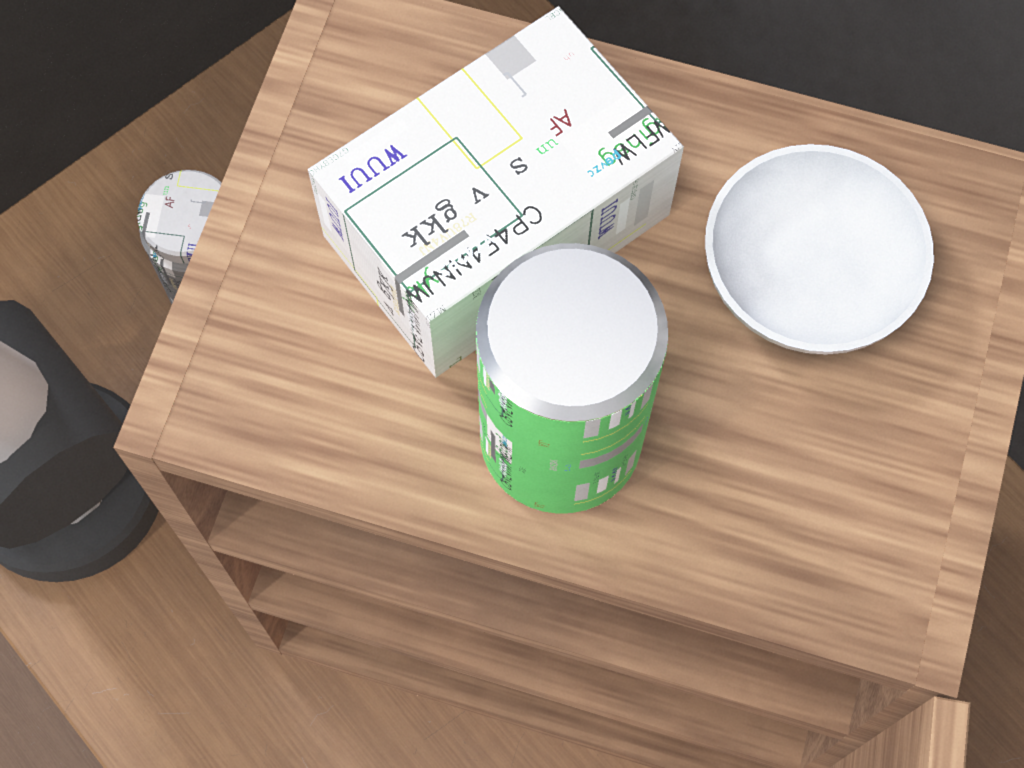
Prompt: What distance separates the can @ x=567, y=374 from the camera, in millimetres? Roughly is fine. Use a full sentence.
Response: From the viewpoint of this photo, the can @ x=567, y=374 is 547 mm away.

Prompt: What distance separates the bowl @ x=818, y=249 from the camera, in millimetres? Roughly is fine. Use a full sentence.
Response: From the viewpoint of this photo, the bowl @ x=818, y=249 is 694 mm away.

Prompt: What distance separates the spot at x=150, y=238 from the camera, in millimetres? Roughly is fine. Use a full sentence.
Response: From the viewpoint of this photo, the spot at x=150, y=238 is 998 mm away.

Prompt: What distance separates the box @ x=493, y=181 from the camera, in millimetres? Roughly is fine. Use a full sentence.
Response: From the viewpoint of this photo, the box @ x=493, y=181 is 639 mm away.

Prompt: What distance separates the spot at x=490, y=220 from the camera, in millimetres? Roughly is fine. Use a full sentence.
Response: From the viewpoint of this photo, the spot at x=490, y=220 is 633 mm away.

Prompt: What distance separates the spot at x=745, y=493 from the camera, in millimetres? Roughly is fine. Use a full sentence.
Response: From the viewpoint of this photo, the spot at x=745, y=493 is 660 mm away.

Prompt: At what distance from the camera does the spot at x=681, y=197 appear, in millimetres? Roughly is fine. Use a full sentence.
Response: The photo places the spot at x=681, y=197 at a depth of 707 mm.

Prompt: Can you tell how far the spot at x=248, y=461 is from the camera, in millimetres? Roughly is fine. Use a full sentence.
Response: Seen from the camera, the spot at x=248, y=461 lies at a depth of 664 mm.

